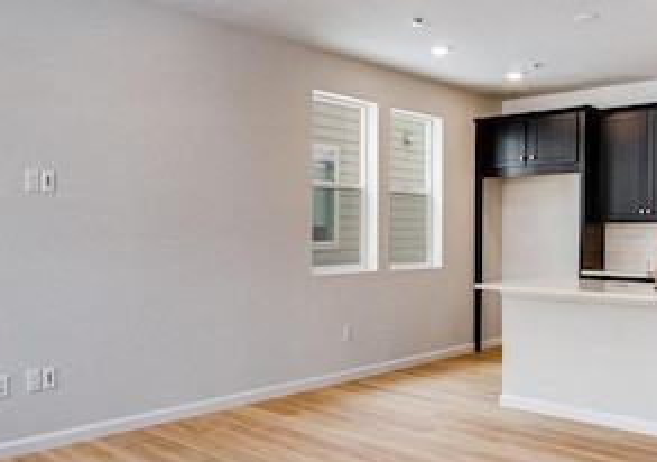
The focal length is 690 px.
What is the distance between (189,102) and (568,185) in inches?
175

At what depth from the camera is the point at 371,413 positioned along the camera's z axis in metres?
4.85

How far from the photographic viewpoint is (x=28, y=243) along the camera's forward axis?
3748 millimetres

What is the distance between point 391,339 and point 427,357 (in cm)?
61

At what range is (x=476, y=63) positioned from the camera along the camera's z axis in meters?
6.28

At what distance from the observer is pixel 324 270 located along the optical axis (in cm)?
577

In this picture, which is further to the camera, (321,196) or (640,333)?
(321,196)

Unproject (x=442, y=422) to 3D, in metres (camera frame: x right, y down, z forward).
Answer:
(0.75, 1.29, 4.66)

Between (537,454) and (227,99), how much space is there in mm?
3057

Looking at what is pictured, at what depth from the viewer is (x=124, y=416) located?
167 inches

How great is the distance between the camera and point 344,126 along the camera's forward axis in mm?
6420

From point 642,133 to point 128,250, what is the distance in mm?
4972

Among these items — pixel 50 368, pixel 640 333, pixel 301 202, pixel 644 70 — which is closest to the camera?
pixel 50 368

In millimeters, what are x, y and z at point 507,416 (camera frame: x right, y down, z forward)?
(1218, 1284, 4871)

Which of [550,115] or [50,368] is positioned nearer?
[50,368]

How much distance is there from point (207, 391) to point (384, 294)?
214 centimetres

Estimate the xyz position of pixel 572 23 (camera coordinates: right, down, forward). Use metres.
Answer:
(1.69, -1.45, 5.10)

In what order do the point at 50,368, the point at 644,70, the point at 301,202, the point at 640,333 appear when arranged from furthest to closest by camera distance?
the point at 644,70, the point at 301,202, the point at 640,333, the point at 50,368

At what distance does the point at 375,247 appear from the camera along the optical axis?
627 cm

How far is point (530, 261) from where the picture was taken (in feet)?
25.3

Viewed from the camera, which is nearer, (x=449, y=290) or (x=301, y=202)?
(x=301, y=202)

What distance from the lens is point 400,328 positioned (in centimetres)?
651

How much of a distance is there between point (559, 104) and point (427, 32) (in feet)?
9.49
